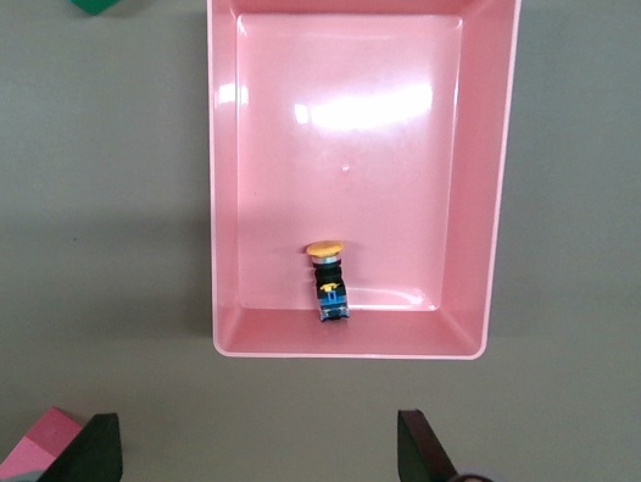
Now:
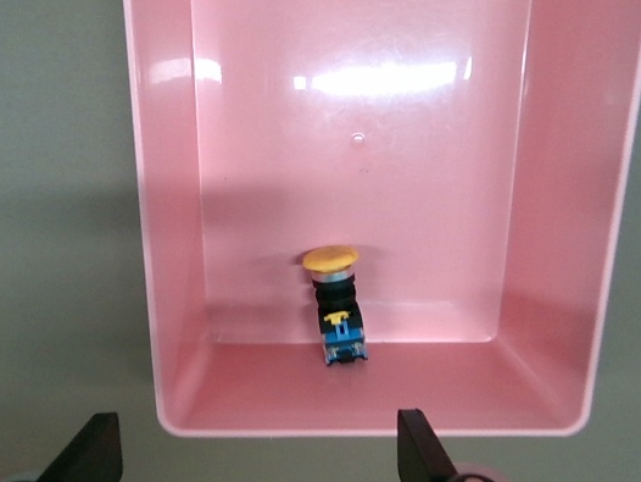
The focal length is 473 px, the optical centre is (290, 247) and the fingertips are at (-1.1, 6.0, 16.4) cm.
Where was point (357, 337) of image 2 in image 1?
[342, 302]
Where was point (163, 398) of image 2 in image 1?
[218, 333]
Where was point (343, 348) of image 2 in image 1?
[332, 309]
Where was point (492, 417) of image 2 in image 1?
[428, 350]
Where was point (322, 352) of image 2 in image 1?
[318, 313]
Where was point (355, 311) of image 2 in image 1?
[341, 284]
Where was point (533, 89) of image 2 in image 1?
[459, 137]
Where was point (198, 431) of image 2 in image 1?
[237, 353]
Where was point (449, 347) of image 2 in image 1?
[406, 312]
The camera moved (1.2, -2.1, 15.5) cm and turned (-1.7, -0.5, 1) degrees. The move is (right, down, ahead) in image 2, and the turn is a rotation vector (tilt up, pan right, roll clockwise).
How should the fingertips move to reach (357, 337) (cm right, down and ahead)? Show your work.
Match in image 1: (342, 302)
Lens distortion: small
Corrected for the turn = (342, 302) rotated by (1.7, 0.5, -1) degrees = (347, 287)
Disparity in y = 287 − 337 = -50 px
Pixels from centre = 287 − 247 = 40 px
Depth = (focal length × move down − pixels from centre × move ahead) / disparity = (473 × (-2.1) − 40 × 15.5) / (-50) = (-993.3 − 620) / (-50) = -1613.3 / (-50) = 32.3 cm
Right of the camera = (x − centre x) × depth / focal length = (357 − 290) × 32.3 / 473 = 4.6 cm
Down from the camera = (y − centre y) × depth / focal length = (337 − 247) × 32.3 / 473 = 6.1 cm
From the fingertips = (right, down, depth) − fingertips = (4.6, 6.1, 32.3) − (-1.1, 6.0, 16.4) = (5.7, 0.1, 15.9) cm
If I closed now, would that point be between the fingertips? no
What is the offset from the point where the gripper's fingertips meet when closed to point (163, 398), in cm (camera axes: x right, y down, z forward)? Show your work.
Match in image 1: (218, 333)
Lens distortion: small
Corrected for the turn = (218, 333) rotated by (1.7, 0.5, -1) degrees = (224, 320)
Disparity in y = 320 − 398 = -78 px
Pixels from centre = 320 − 247 = 73 px
Depth = (focal length × move down − pixels from centre × move ahead) / disparity = (473 × (-2.1) − 73 × 15.5) / (-78) = (-993.3 − 1131.5) / (-78) = -2124.8 / (-78) = 27.2 cm
Right of the camera = (x − centre x) × depth / focal length = (163 − 290) × 27.2 / 473 = -7.3 cm
Down from the camera = (y − centre y) × depth / focal length = (398 − 247) × 27.2 / 473 = 8.7 cm
From the fingertips = (right, down, depth) − fingertips = (-7.3, 8.7, 27.2) − (-1.1, 6.0, 16.4) = (-6.2, 2.7, 10.8) cm
If I closed now, would that point be between the fingertips? no
